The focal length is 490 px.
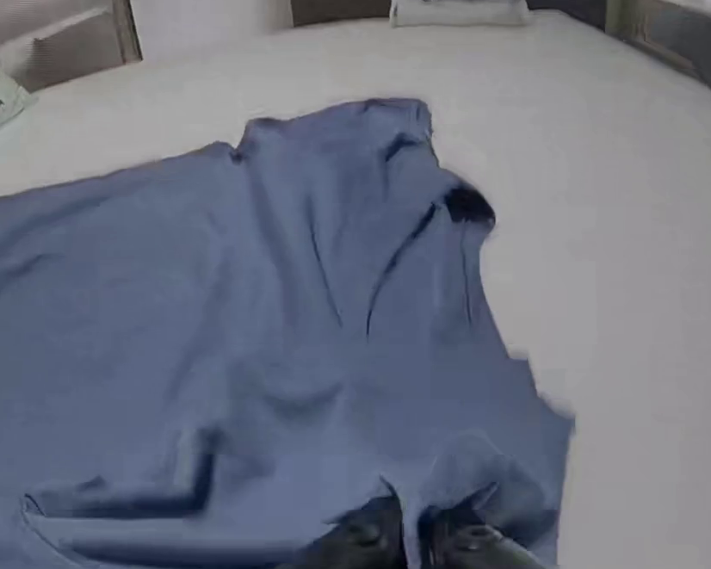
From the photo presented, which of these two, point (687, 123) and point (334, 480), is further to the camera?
point (687, 123)

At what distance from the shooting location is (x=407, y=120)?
1.415ft

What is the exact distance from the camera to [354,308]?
0.821ft

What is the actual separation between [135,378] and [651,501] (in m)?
0.24

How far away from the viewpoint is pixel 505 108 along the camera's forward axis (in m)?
0.50

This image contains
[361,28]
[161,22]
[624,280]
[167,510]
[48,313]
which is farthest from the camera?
[161,22]

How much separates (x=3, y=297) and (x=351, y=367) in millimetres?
288

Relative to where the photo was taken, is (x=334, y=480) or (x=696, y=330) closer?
(x=334, y=480)

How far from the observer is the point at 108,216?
41.2cm

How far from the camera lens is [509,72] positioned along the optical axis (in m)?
0.62

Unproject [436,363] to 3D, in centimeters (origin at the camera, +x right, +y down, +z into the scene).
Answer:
(3.6, 3.6, 21.5)

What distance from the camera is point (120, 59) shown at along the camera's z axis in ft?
7.90

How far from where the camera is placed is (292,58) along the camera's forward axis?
85.8 centimetres

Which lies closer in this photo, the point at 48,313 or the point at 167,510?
the point at 167,510

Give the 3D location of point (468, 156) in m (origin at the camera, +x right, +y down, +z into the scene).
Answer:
(0.096, -0.112, 0.407)

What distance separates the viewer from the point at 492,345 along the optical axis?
235 mm

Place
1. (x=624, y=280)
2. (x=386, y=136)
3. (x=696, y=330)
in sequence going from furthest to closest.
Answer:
(x=386, y=136)
(x=624, y=280)
(x=696, y=330)

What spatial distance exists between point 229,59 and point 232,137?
55.3cm

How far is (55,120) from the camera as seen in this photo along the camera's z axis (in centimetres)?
85.5

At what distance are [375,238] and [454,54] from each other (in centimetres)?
57.1

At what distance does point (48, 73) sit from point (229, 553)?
2.48 m

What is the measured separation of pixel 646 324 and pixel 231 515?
0.22m

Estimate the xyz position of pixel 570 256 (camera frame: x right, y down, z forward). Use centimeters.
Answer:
(13.2, -1.8, 28.2)
